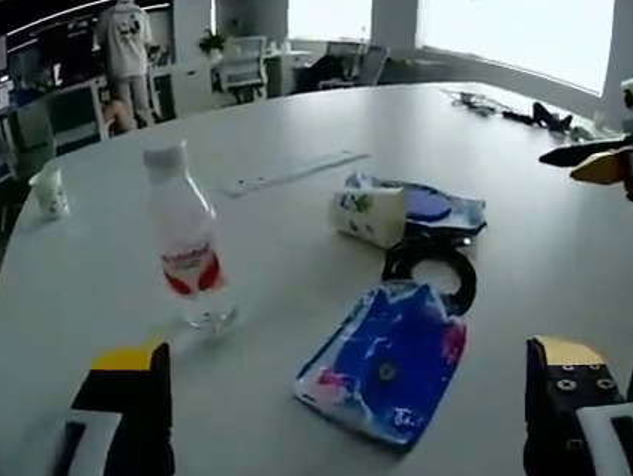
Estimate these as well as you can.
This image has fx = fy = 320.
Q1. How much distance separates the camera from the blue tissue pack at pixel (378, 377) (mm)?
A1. About 211 millimeters.

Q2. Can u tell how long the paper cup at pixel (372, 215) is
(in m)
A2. About 0.092 meters, I think.

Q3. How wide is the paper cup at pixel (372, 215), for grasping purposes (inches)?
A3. About 2.3 inches.

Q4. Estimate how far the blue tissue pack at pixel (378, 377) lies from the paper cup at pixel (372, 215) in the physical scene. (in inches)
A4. The distance is about 7.3 inches.

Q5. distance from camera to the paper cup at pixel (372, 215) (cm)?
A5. Its depth is about 35.2 centimeters.

